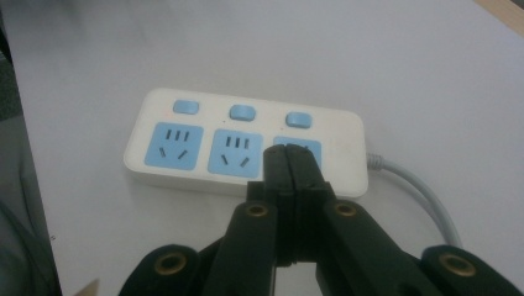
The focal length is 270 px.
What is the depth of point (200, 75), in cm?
24.9
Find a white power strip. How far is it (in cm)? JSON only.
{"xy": [203, 136], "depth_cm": 18.8}
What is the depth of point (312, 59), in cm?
27.0
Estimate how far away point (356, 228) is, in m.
0.065
